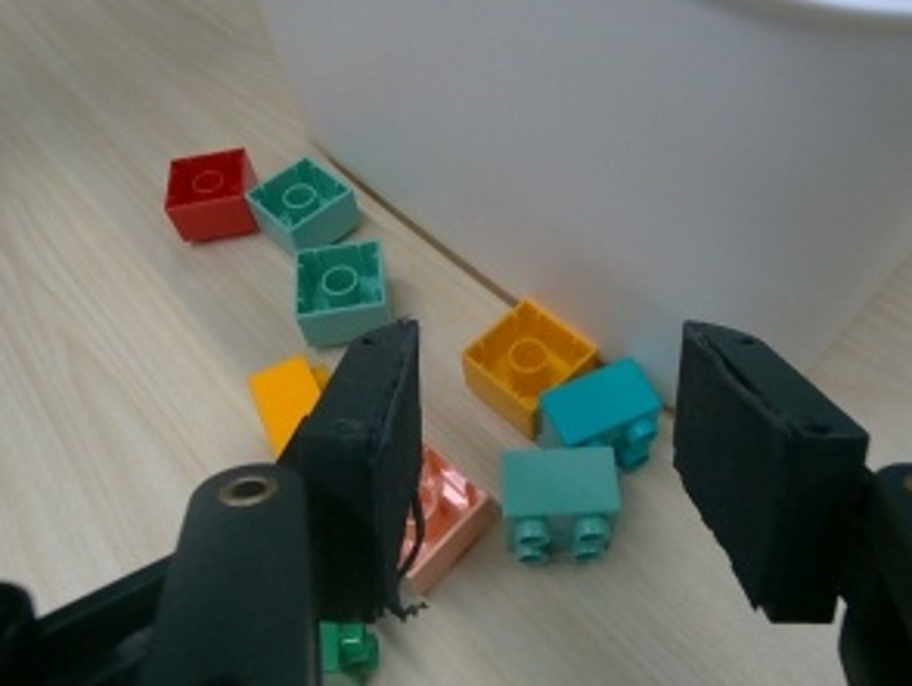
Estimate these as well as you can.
[request] Is the green block seen at 559,479's width bigger than 2 inches?
a: No b: Yes
[reply] a
